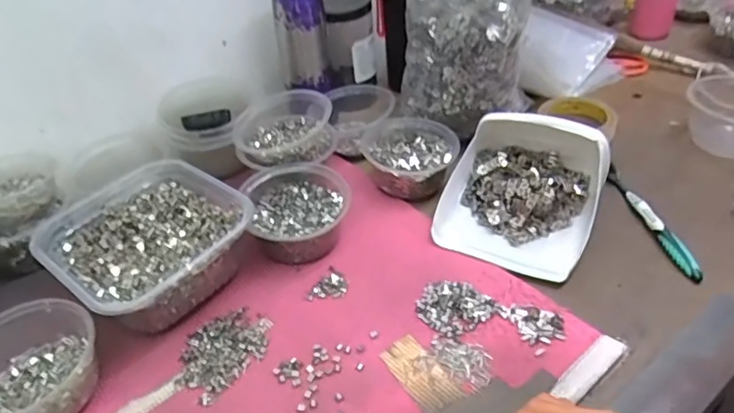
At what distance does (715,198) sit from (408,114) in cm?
36.4

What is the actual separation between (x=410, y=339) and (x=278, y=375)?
119mm

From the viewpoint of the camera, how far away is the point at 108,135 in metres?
0.684

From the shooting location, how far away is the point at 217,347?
0.507 m

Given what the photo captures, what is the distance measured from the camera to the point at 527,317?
507mm

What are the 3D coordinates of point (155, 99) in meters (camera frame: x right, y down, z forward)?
(-0.267, -0.135, 0.710)

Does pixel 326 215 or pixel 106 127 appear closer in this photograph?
pixel 326 215

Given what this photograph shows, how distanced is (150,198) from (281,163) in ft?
0.475

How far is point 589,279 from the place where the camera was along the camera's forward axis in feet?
1.780

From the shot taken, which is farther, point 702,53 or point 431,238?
point 702,53

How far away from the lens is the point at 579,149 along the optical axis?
63.9 cm

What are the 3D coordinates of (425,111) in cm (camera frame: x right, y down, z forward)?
(7.3, -11.9, 70.3)

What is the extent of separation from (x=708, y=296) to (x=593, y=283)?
0.334 feet

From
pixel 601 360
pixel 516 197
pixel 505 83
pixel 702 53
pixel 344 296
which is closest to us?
pixel 601 360

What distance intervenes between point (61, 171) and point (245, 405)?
0.352m

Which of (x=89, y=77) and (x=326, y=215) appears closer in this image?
(x=326, y=215)

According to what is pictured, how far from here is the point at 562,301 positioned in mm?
525

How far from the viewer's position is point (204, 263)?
1.688 ft

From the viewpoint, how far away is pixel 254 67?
77.3 centimetres

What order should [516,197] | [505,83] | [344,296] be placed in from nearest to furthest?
[344,296]
[516,197]
[505,83]

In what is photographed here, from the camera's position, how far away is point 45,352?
50.0cm

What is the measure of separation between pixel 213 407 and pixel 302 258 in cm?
16.9

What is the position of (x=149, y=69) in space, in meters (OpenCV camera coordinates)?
(-0.269, -0.170, 0.693)
